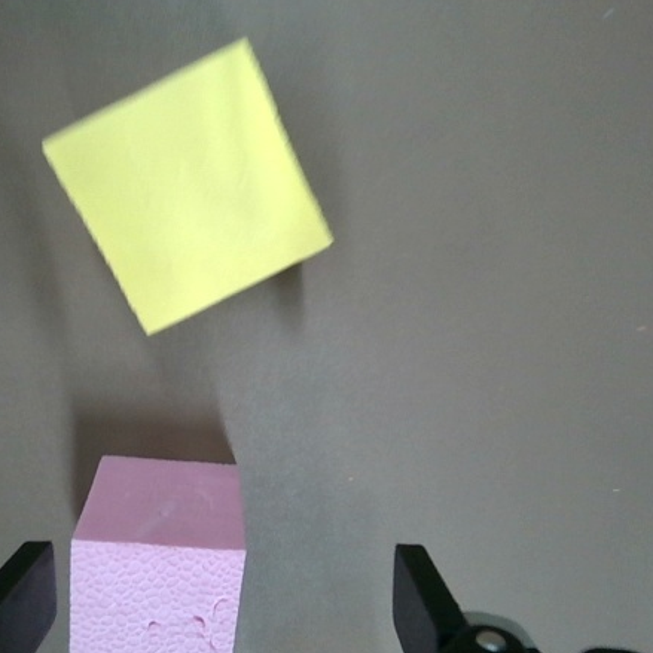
You're looking through the wrist camera. How would you move to aim straight at the yellow foam cube @ (185, 182) in centimeters? Use signs: + is right and up.
Answer:
(-1.1, 11.2)
Does the pink foam cube @ (159, 576) lie left or right of the jaws?
Answer:
left
Does the TCP fall short of the pink foam cube @ (159, 576) after 1.7 centimetres along its heading? True or false?
Answer:
true
